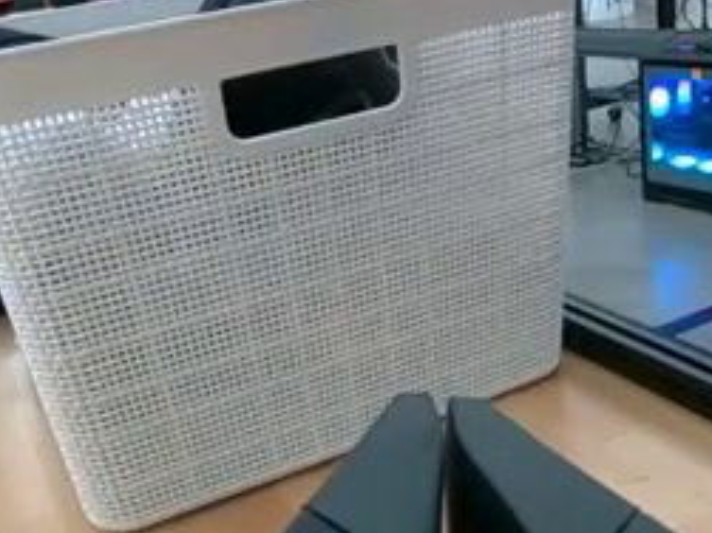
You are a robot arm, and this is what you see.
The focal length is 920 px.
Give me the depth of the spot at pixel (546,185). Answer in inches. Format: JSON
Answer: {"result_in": 18.6}
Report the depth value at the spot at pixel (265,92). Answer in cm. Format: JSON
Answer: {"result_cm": 42.2}
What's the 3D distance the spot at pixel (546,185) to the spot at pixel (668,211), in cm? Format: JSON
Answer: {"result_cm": 313.4}
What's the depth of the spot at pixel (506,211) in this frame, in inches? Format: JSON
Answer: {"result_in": 18.4}
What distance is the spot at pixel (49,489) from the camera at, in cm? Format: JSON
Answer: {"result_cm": 46.4}
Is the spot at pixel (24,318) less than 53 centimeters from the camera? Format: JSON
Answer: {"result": true}
